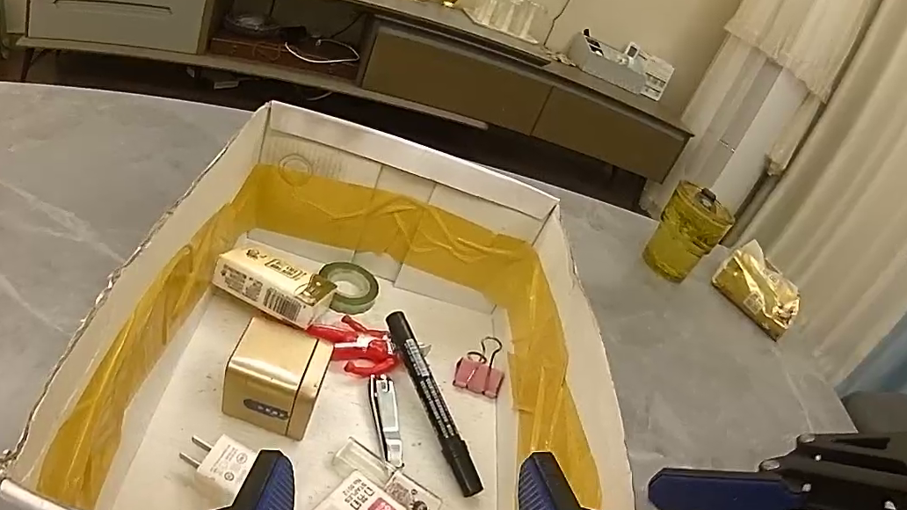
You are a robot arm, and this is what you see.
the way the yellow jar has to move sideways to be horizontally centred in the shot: left.
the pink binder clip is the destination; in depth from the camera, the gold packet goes closer
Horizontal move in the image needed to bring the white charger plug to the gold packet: right.
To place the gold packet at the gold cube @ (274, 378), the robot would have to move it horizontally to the left in the image.
